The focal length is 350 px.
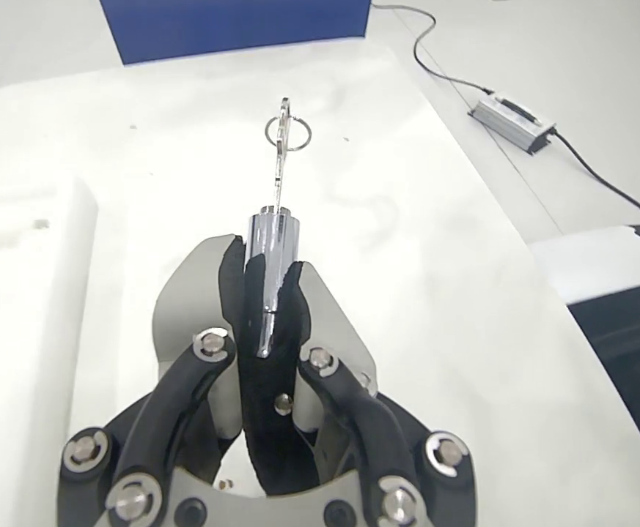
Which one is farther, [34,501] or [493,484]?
[493,484]

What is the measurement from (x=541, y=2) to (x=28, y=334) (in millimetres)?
2856

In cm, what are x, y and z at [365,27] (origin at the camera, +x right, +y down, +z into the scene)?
(7.4, -38.4, 57.8)

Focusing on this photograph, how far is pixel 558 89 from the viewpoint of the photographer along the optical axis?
5.324 feet

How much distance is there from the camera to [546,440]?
0.250 metres

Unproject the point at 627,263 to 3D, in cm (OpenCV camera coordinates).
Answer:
(54.8, -0.1, 67.3)

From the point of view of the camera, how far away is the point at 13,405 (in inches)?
7.49

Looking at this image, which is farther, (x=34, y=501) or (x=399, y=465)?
(x=34, y=501)

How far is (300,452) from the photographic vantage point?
0.103 meters

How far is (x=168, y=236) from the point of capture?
1.028ft

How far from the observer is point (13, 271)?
9.60 inches

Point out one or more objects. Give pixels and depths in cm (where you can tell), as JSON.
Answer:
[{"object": "key", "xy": [284, 132]}, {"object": "counter", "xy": [443, 316], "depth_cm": 29.6}]

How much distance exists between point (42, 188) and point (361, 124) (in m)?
0.344

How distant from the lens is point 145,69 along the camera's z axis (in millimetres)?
464

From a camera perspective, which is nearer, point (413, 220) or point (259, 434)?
point (259, 434)

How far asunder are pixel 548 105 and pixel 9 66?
2.472m

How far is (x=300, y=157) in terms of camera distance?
385 millimetres

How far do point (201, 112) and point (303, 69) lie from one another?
159 mm
